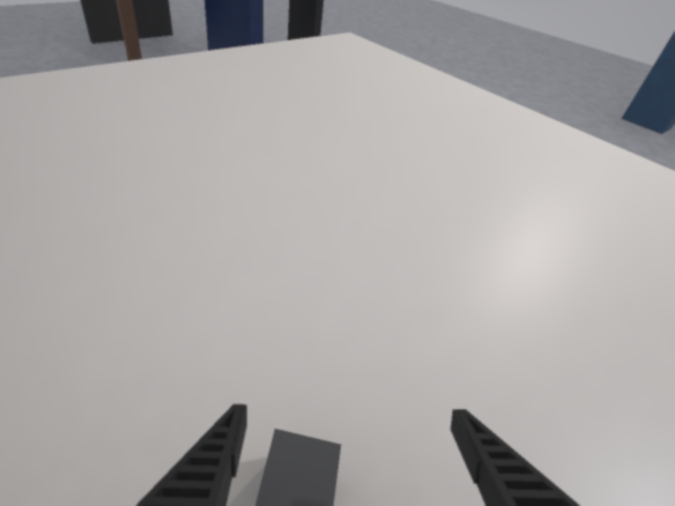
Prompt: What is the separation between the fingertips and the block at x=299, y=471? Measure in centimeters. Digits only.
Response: 4.8

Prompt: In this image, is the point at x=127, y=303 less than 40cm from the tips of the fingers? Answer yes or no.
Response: Yes

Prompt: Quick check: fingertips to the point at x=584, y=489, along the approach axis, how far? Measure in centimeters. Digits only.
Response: 4.3

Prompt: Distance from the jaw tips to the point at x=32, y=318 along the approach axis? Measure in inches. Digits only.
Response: 4.3

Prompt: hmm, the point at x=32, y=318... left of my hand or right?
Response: left

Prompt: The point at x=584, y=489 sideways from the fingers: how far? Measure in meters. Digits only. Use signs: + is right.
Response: +0.128

